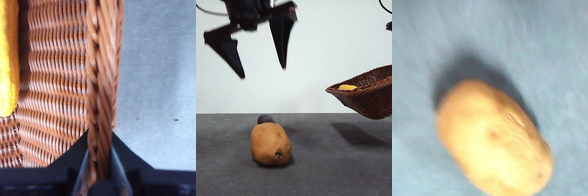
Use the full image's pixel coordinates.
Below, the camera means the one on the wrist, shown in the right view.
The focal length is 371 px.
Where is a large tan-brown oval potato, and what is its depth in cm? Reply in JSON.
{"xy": [494, 139], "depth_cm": 23.4}
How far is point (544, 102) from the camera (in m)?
0.294
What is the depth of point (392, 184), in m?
0.279
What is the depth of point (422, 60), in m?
0.275
